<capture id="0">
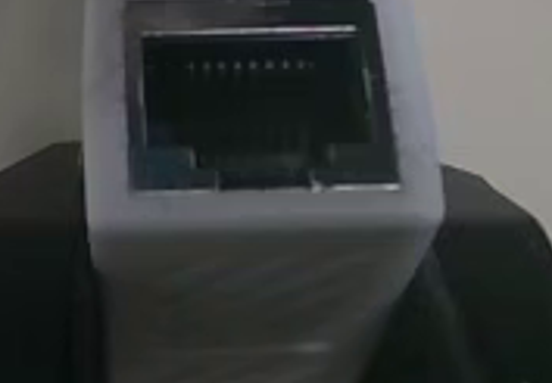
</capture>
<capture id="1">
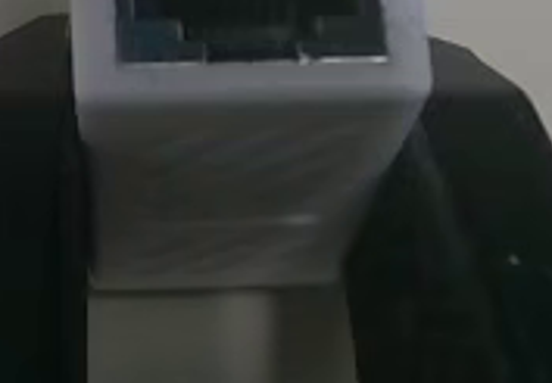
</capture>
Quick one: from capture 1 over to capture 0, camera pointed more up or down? up
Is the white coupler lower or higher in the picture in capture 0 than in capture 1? lower
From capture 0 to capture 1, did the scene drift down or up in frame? up
